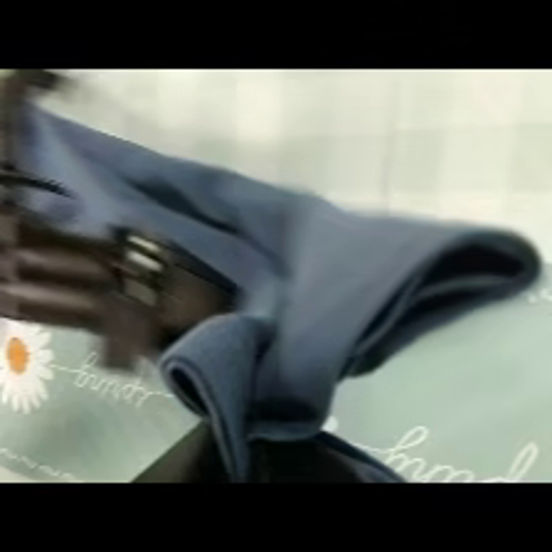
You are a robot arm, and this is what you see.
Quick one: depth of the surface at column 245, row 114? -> 16.8 inches
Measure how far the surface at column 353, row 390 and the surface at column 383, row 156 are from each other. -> 6.3 inches
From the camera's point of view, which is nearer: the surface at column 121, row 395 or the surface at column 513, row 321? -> the surface at column 513, row 321
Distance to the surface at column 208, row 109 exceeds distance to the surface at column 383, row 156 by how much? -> 3.0 inches
